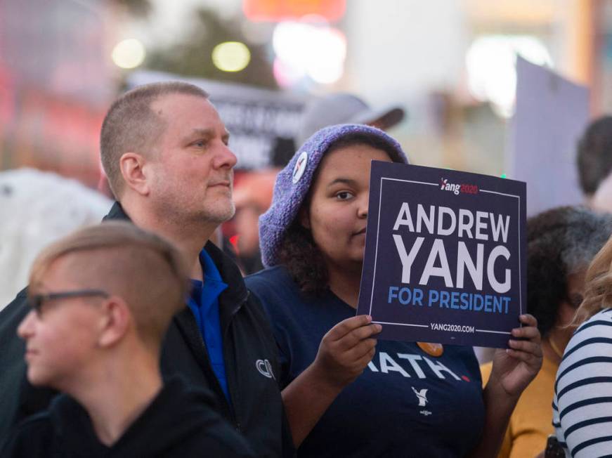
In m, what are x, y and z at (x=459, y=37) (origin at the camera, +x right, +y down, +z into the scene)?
(4.93, -6.13, 63.80)

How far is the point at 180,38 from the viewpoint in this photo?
4609 centimetres

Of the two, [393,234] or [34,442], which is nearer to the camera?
[34,442]

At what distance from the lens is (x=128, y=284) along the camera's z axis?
405 cm

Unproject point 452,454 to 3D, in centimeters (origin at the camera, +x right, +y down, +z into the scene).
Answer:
(44, 67, 595)

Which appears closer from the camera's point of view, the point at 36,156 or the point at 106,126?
the point at 106,126

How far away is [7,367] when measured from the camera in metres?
4.61

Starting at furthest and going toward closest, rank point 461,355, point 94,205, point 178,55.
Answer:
point 178,55 → point 94,205 → point 461,355

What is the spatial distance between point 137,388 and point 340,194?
2.21 metres

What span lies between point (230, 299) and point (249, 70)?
37.2m

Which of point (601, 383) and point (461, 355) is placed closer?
point (601, 383)

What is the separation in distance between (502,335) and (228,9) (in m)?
52.6

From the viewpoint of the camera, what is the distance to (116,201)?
557 cm

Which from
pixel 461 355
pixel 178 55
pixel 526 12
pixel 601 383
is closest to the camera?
pixel 601 383

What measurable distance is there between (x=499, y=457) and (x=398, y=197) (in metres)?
1.56

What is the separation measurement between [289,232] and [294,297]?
368 millimetres

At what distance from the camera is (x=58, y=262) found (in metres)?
4.08

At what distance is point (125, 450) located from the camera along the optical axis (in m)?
3.91

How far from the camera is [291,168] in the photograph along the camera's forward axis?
6.46 m

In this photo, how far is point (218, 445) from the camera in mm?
4076

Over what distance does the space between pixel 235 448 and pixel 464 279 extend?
1605 mm

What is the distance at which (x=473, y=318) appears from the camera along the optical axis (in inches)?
220

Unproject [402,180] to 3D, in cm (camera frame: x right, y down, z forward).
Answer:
(27, -14, 552)
